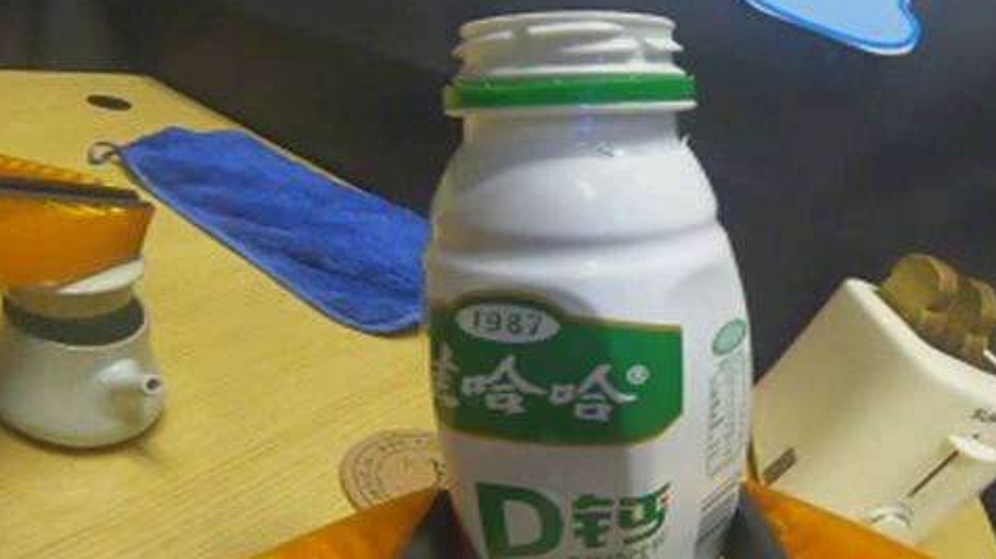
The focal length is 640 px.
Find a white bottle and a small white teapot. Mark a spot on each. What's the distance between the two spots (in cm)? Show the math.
White bottle: at (578, 325), depth ≈ 9.5 cm
Small white teapot: at (70, 377), depth ≈ 18.1 cm
Offset across the image ≈ 18.7 cm
Depth offset = 18.1 − 9.5 = 8.6 cm
Distance = √(offset across the image² + depth offset²) = √(18.7² + 8.6²) = 20.6 cm
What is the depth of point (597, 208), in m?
0.09
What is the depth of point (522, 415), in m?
0.10
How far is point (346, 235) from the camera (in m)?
0.46
